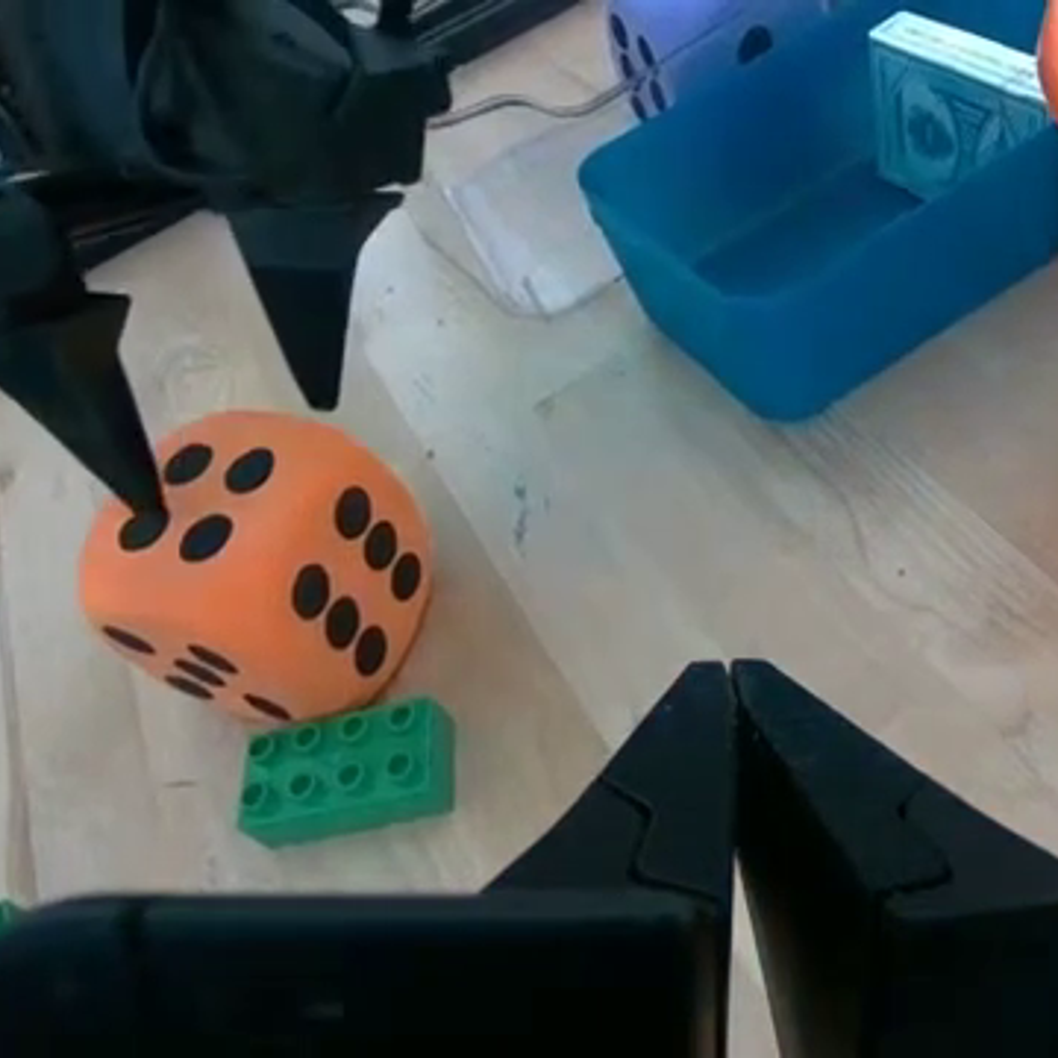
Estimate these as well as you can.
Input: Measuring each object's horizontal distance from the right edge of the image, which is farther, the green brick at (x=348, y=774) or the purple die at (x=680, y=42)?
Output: The green brick
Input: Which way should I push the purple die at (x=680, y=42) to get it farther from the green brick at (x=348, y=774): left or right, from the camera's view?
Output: Right
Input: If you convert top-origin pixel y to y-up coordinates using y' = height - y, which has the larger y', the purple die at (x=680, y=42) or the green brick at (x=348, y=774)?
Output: The purple die
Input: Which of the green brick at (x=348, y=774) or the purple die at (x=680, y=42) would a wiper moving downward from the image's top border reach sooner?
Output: The purple die
